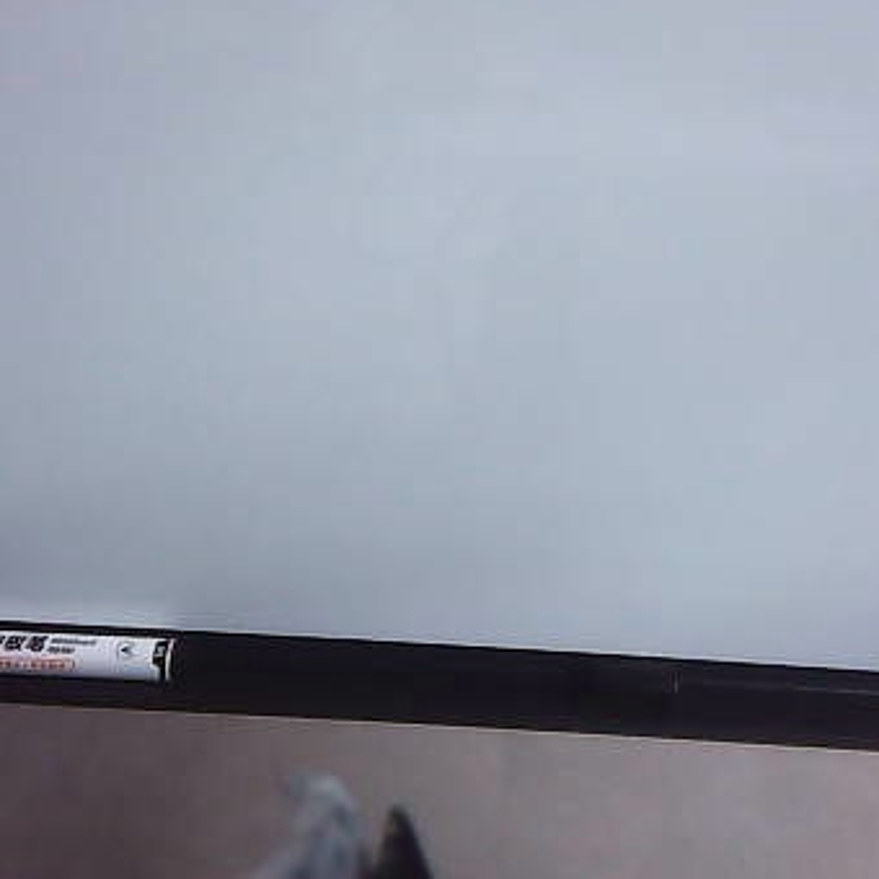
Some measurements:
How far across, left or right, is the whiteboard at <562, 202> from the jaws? 1.3 in right
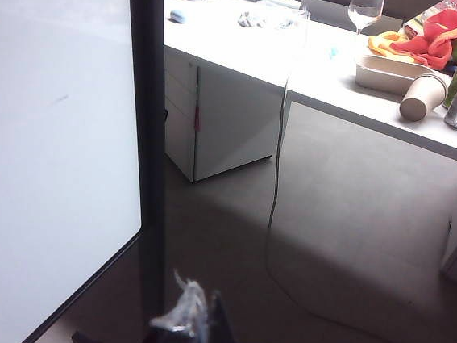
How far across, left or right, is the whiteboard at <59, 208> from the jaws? 7.1 in left
